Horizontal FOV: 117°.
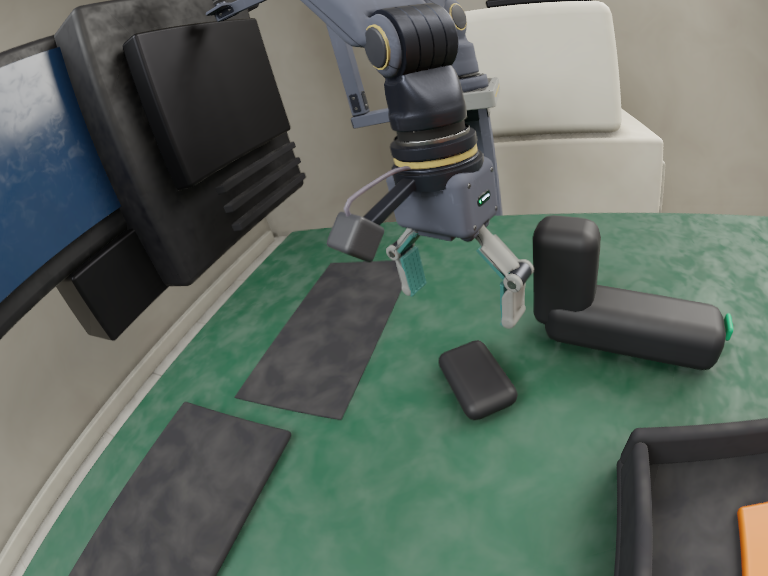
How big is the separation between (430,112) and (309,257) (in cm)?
57.3

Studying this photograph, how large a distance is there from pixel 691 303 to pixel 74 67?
43.88 inches

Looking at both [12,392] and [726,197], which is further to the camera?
[726,197]

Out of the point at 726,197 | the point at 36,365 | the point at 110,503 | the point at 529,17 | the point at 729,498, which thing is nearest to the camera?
the point at 729,498

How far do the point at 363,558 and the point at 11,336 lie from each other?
6.081 feet

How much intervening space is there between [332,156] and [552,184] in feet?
5.468

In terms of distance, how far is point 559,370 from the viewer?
0.381m

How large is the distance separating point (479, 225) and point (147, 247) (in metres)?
0.797

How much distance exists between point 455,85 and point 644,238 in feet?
1.665

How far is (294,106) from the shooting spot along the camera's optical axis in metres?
2.191

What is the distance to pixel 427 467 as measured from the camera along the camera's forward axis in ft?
1.086

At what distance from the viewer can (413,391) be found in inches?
16.34

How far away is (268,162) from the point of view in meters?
0.911

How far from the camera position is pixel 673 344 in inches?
12.01

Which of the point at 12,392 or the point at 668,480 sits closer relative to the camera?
the point at 668,480

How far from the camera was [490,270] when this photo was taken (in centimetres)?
56.9

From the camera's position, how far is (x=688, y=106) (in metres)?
1.398

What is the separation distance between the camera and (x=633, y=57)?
138.5 cm

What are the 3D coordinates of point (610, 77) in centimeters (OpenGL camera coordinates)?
(62.5, 58.1, -78.9)

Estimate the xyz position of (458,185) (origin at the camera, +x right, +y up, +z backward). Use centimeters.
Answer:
(4.9, 6.7, -23.7)

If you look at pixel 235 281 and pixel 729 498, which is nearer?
pixel 729 498

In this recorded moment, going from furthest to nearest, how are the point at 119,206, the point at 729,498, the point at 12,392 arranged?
the point at 12,392 → the point at 119,206 → the point at 729,498

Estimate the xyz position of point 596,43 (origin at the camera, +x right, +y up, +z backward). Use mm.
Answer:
(573, 659, -746)
